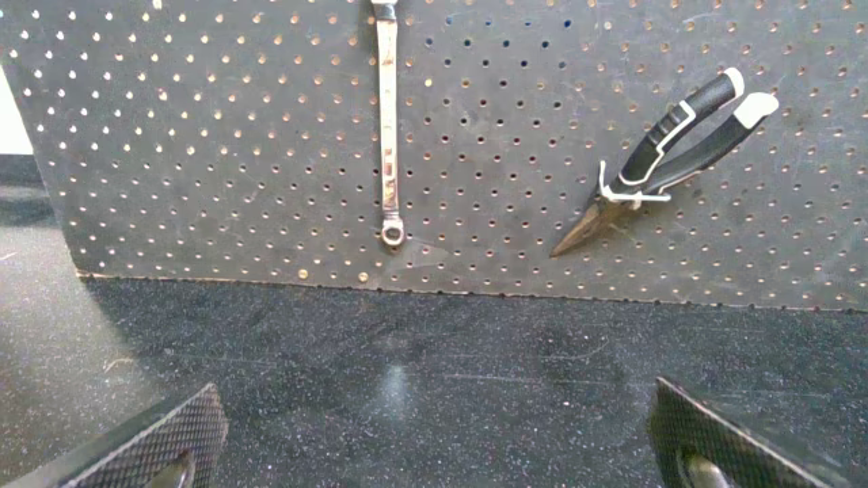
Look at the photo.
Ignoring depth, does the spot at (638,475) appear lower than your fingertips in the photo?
Yes
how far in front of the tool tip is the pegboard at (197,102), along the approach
10.1 in
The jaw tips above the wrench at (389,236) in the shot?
No
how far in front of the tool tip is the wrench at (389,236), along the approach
9.9 in
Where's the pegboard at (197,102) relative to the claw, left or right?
Left
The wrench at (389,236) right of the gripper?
No
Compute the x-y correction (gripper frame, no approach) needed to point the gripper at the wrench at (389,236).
Left 1.8 in / down 3.1 in
